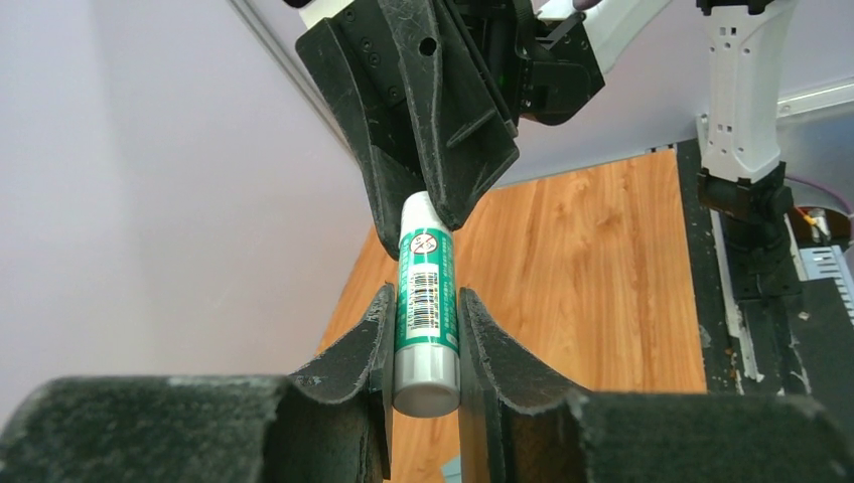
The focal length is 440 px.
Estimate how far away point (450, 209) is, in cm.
15.7
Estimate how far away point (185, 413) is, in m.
0.03
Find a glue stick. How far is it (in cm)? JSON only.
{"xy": [425, 334], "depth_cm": 10.1}
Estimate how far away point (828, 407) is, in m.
0.45
